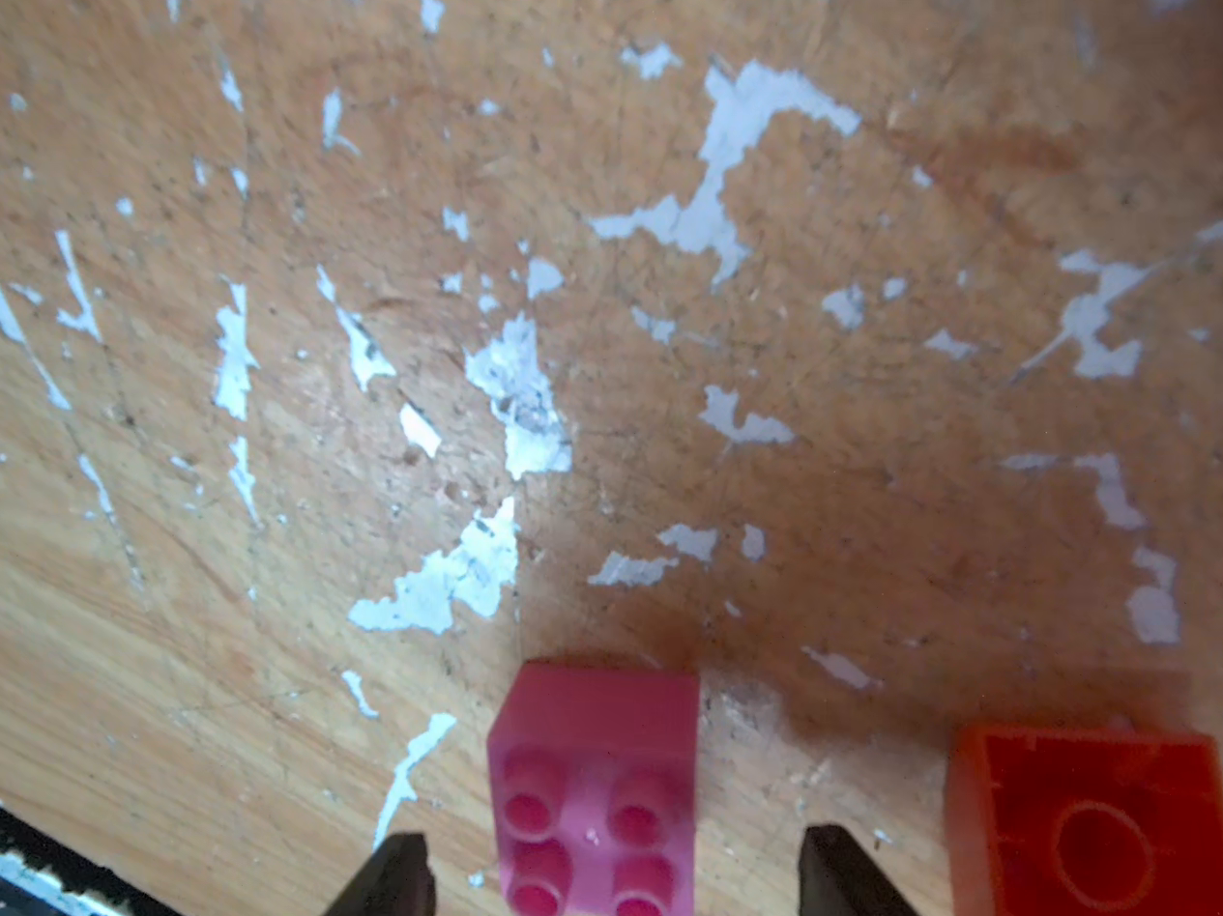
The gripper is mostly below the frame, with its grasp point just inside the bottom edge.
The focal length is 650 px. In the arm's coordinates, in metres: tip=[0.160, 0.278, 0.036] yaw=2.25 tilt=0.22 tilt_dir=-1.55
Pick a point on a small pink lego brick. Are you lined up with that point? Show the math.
Small pink lego brick: pixel (592, 744)
Where the gripper would land: (620, 858)
Gap right in the image ≈ -0.005 m
Gap up in the image ≈ 0.016 m
Image right, in the arm's axes = (cos(yaw), sin(yaw)) = (cos(2.25), sin(2.25)) = (-0.628, 0.778)
Image up, in the arm's axes = (-sin(yaw), cos(yaw)) = (-0.778, -0.628)
Move = gap right * image right + gap up * image up = -0.005 * (-0.628, 0.778) + 0.016 * (-0.778, -0.628) = (-0.009, -0.014) m
New position = tip + move = (0.160, 0.278) + (-0.009, -0.014) = (0.151, 0.264) m
Distance to move = sqrt((-0.009)^2 + (-0.014)^2) = 0.017 m
Lined up (within 0.02 m)? 0.017 < 0.02, so yes
